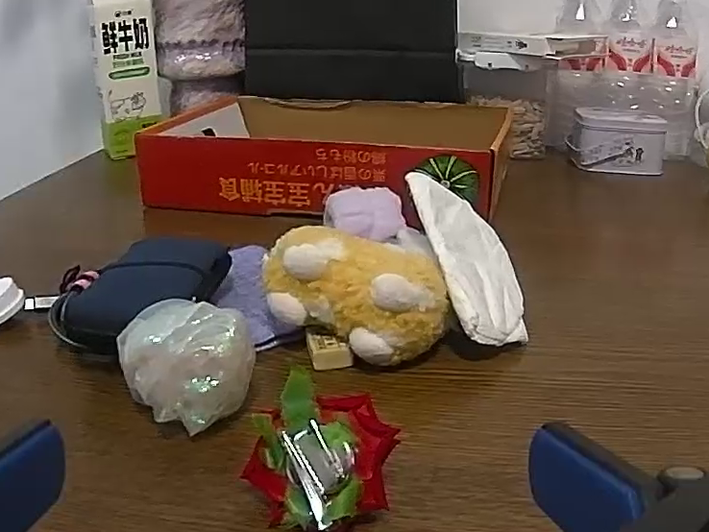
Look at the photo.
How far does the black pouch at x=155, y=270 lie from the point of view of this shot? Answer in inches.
16.3 in
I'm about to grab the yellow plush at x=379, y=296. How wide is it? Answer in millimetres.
55 mm
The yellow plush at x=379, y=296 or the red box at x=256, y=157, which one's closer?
The yellow plush
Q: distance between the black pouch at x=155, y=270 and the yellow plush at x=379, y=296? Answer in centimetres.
13.7 cm
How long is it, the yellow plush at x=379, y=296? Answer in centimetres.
10.0 cm
